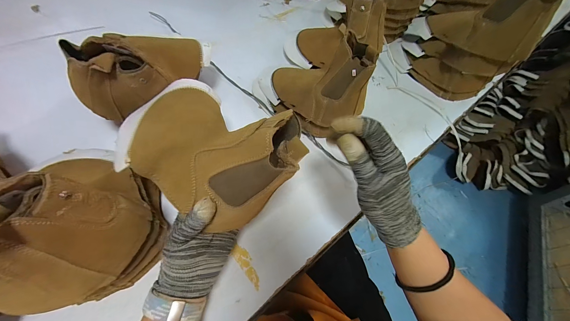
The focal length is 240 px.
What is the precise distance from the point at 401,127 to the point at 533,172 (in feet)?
4.292

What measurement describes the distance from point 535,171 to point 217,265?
5.634 feet

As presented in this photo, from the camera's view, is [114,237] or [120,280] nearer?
[114,237]

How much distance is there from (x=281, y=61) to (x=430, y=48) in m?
0.378

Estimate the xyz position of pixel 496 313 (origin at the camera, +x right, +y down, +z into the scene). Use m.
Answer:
(0.255, 0.185, 0.293)

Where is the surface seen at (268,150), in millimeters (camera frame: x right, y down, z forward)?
(-17, -10, 243)

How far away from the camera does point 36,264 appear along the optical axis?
0.703ft

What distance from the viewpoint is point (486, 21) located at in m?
0.480

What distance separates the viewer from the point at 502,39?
1.558ft

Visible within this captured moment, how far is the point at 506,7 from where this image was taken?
0.448m

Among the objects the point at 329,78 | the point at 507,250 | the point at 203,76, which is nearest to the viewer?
the point at 329,78

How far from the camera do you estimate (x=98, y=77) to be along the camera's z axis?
0.332 m

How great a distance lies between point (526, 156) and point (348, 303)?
1.440m

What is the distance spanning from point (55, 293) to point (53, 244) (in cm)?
6.5

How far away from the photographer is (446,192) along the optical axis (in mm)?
1349

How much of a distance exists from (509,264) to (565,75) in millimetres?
973

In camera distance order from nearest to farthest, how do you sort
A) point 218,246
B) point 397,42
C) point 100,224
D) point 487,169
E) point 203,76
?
point 100,224
point 218,246
point 203,76
point 397,42
point 487,169

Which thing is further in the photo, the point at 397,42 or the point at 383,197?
the point at 397,42

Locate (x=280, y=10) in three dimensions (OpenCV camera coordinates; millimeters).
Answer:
(-16, -485, 785)

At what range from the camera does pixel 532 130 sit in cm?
127.4

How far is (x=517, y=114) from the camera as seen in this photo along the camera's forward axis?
1.298m

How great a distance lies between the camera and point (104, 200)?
0.862ft

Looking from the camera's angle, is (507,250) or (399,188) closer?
(399,188)
